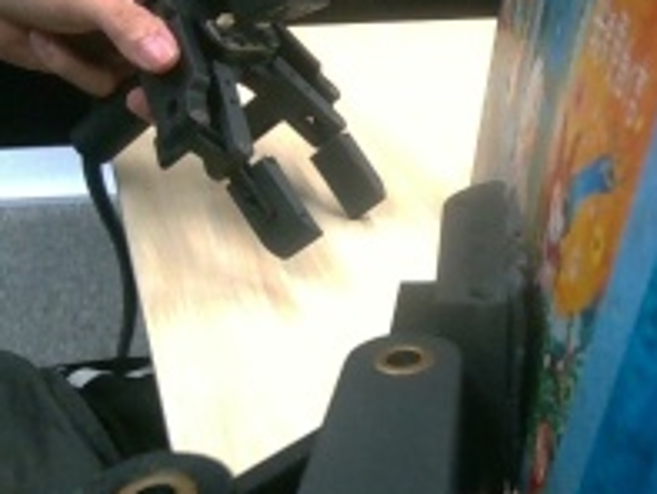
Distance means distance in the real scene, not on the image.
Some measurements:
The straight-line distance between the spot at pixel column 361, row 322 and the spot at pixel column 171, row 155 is 4.0 in.
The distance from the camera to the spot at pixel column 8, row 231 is 55.2 in.
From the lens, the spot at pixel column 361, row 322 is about 12.2 in away.
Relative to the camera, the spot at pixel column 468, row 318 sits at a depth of 3.2 in.
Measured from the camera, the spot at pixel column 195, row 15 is 12.1 in away.
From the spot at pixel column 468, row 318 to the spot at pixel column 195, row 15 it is 10.2 in.
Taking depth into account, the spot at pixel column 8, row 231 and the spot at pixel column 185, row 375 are 48.1 in apart.
